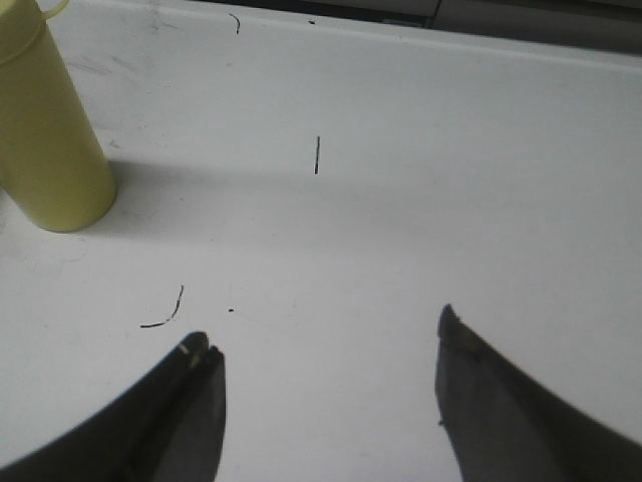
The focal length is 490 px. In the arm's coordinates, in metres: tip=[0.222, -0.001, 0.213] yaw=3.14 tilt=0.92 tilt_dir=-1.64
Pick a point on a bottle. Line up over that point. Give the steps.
Bottle: at (56, 176)
Going straight down, the gripper lands at: (302, 468)
Offset right in the image ≈ -0.148 m
Offset up in the image ≈ 0.150 m
Image right, in the arm's axes = (cos(yaw), sin(yaw)) = (cos(3.14), sin(3.14)) = (-1.000, 0.002)
Image up, in the arm's axes = (-sin(yaw), cos(yaw)) = (-0.002, -1.000)
Move = offset right × image right + offset up × image up = -0.148 × (-1.000, 0.002) + 0.150 × (-0.002, -1.000) = (0.148, -0.150) m
Target = tip + move = (0.222, -0.001) + (0.148, -0.150) = (0.370, -0.151) m
Distance to move = √(0.148² + (-0.150)²) = 0.211 m
Already lined up (within 0.02 m)? 0.211 ≥ 0.02, so no
